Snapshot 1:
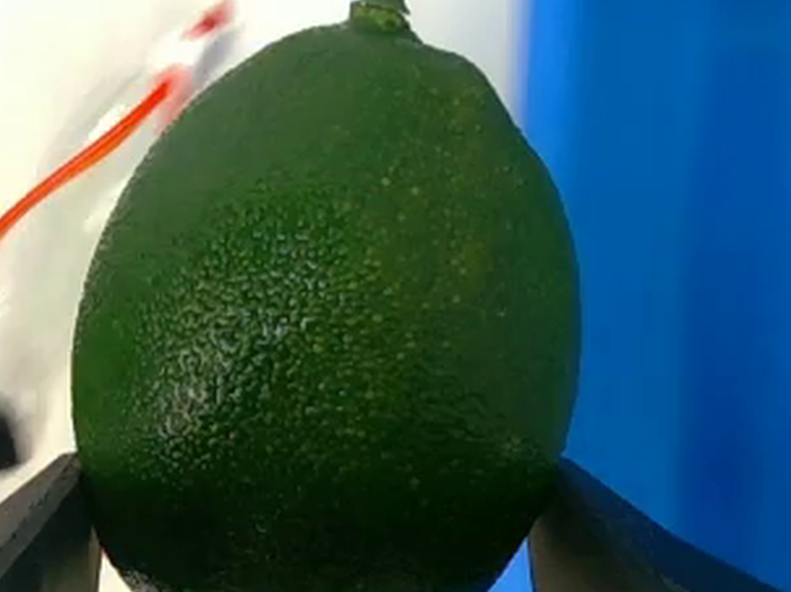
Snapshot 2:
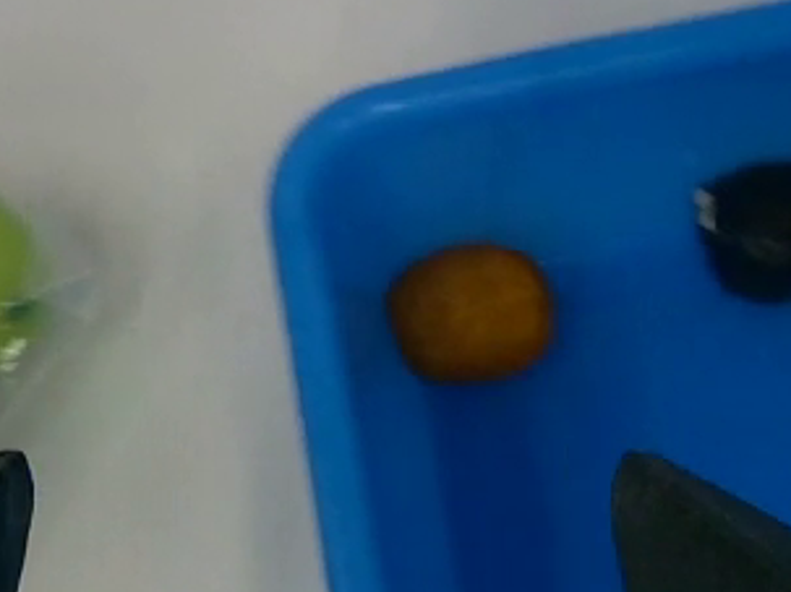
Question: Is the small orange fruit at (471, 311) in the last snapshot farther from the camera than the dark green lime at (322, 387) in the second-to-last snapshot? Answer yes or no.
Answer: yes

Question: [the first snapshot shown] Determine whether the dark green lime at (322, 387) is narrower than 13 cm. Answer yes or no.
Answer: yes

